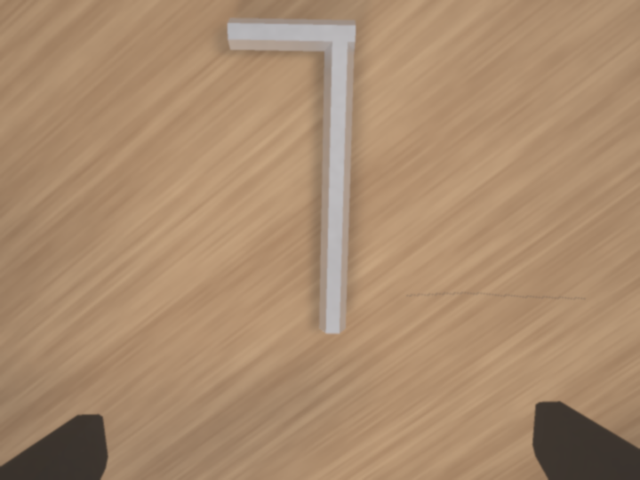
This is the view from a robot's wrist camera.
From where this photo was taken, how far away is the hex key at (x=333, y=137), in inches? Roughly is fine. about 5 inches
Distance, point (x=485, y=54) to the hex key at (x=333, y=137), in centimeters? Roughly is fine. about 5 centimeters
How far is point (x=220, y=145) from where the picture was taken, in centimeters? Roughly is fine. about 14 centimeters
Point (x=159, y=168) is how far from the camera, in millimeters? about 144 millimeters
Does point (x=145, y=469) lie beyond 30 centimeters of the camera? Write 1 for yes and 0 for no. 0
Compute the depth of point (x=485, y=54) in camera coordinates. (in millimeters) about 137 millimeters
